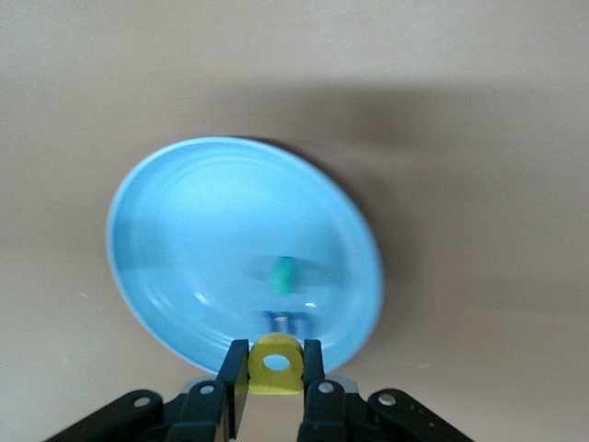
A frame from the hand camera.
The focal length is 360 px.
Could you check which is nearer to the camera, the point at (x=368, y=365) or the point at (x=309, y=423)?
the point at (x=309, y=423)
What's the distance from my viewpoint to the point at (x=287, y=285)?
25.1 cm
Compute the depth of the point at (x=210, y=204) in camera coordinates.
25.3 cm
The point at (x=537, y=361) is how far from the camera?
25.4 cm
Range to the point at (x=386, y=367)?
28.5 cm
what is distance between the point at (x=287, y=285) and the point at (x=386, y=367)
11.1 cm
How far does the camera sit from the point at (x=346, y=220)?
22.4 cm
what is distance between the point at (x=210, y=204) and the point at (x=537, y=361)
25.9 cm
